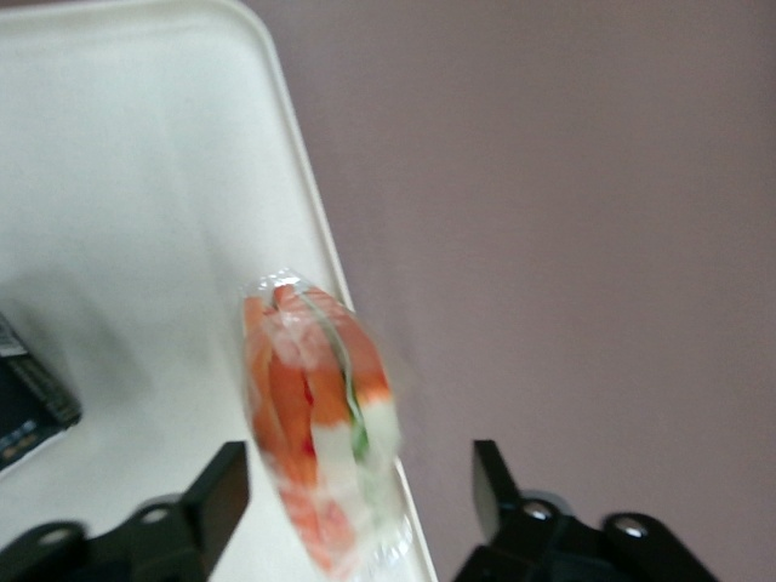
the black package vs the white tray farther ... the white tray
